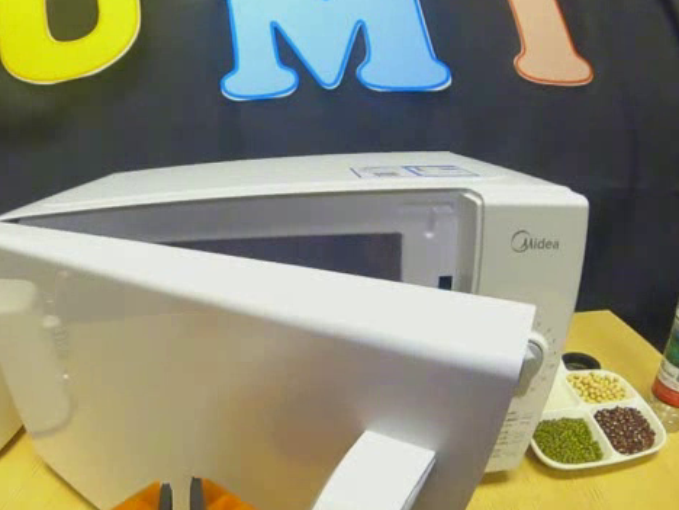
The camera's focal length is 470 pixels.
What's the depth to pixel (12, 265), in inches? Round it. Close to 8 inches.
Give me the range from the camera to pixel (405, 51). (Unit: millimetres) It's about 640 millimetres away.
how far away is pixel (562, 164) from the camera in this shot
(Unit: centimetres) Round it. Estimated at 69 centimetres.
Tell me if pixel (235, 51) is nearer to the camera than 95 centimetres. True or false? true
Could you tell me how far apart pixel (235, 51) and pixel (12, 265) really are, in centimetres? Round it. Close to 55 centimetres.
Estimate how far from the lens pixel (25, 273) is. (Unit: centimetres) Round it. Somewhere near 19 centimetres.
